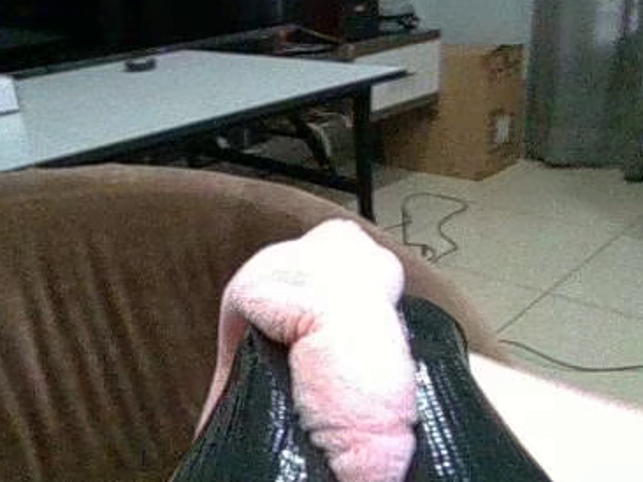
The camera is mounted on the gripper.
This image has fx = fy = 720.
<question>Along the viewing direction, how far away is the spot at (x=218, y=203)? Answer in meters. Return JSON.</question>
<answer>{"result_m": 0.780}</answer>
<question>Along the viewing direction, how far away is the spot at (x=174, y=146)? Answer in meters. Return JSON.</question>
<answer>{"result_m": 1.008}</answer>
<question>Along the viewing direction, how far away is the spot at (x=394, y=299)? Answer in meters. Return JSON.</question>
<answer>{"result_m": 0.081}</answer>
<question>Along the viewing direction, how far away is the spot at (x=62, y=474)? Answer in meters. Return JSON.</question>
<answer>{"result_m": 0.704}</answer>
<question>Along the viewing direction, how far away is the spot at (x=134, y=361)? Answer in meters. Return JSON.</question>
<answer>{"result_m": 0.728}</answer>
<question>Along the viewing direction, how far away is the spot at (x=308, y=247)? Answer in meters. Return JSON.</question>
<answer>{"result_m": 0.085}</answer>
